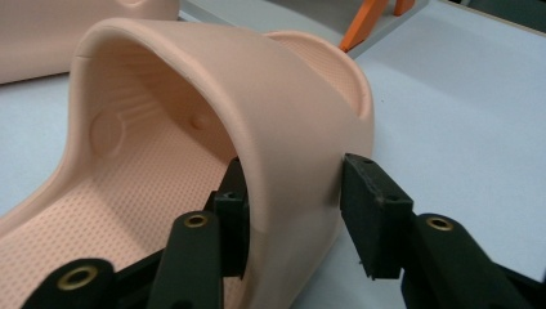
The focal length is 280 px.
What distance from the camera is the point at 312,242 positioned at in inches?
3.32

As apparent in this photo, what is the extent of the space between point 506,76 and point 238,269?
0.29 m

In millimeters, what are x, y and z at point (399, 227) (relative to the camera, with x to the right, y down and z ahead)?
(31, 18, 67)

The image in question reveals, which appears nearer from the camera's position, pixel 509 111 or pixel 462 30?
pixel 509 111

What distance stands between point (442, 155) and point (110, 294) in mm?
186

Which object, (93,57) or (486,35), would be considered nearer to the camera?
(93,57)

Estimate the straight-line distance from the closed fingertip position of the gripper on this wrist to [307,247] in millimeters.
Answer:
37

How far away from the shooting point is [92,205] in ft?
0.33

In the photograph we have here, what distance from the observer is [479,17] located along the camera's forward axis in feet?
1.06

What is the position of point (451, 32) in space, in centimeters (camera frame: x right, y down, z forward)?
(18.6, -12.7, 28.9)

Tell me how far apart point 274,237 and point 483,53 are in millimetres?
308

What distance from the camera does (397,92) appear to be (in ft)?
0.70

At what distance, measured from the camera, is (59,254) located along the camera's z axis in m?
0.08

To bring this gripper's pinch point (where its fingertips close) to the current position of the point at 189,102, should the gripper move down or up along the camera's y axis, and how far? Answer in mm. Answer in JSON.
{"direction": "up", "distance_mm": 31}

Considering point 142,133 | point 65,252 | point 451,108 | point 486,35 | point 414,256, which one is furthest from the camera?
point 486,35

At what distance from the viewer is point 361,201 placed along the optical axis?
0.254ft

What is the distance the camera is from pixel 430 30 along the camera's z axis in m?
0.29

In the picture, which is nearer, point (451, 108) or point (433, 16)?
point (451, 108)

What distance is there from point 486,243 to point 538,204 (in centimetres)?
5.1

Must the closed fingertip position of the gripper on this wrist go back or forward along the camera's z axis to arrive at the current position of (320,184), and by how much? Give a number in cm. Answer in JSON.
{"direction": "back", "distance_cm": 3.1}

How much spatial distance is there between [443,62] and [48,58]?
12.04 inches

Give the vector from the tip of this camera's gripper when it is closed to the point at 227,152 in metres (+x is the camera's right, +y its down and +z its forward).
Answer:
(-0.031, -0.007, 0.022)

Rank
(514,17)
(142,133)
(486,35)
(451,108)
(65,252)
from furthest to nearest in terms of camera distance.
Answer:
1. (514,17)
2. (486,35)
3. (451,108)
4. (142,133)
5. (65,252)

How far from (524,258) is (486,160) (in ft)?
0.21

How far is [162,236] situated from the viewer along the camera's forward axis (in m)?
0.10

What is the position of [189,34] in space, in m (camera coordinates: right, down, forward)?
(-0.022, -0.032, 0.075)

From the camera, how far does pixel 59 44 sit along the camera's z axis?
0.583 feet
